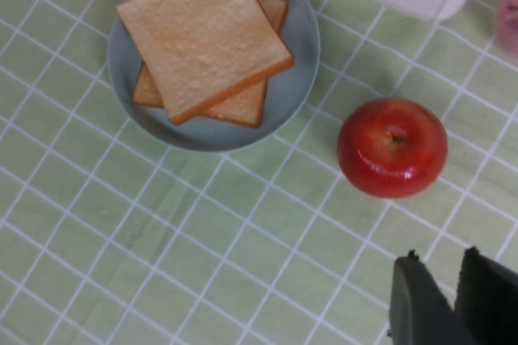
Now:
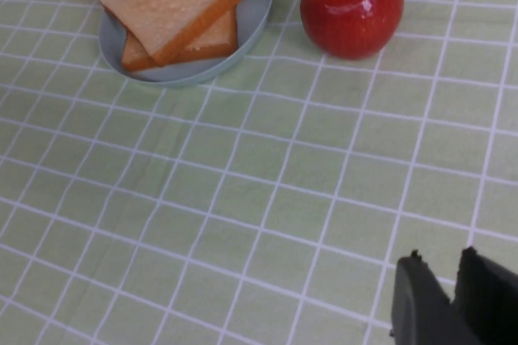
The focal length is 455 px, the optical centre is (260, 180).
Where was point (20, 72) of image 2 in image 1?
[7, 46]
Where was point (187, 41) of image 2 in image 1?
[211, 105]
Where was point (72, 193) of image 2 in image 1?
[64, 230]
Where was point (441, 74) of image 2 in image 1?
[447, 230]
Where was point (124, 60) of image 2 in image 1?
[136, 97]
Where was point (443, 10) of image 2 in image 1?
[474, 159]
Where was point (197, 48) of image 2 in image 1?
[220, 116]
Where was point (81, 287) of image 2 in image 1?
[70, 333]
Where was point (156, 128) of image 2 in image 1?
[160, 184]
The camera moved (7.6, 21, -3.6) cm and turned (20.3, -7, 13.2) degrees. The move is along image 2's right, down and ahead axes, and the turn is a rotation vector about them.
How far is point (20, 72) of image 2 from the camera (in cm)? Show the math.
Same point in image 1: (7, 46)
Lens distortion: small
Corrected for the turn = (7, 46) rotated by (-20.3, 7, -13.2) degrees = (75, 263)
Parallax in y = 263 − 72 = 191 px
Pixels from centre = 263 − 180 = 83 px
Depth = (focal length × move down − pixels from centre × move ahead) / parallax = (455 × 21 − 83 × (-3.6)) / 191 = (9555 − (-298.8)) / 191 = 9853.8 / 191 = 51.6 cm
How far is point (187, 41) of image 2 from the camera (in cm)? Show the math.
Same point in image 1: (211, 105)
Lens distortion: small
Corrected for the turn = (211, 105) rotated by (-20.3, 7, -13.2) degrees = (270, 273)
Parallax in y = 273 − 41 = 232 px
Pixels from centre = 273 − 180 = 93 px
Depth = (focal length × move down − pixels from centre × move ahead) / parallax = (455 × 21 − 93 × (-3.6)) / 232 = (9555 − (-334.8)) / 232 = 9889.8 / 232 = 42.6 cm
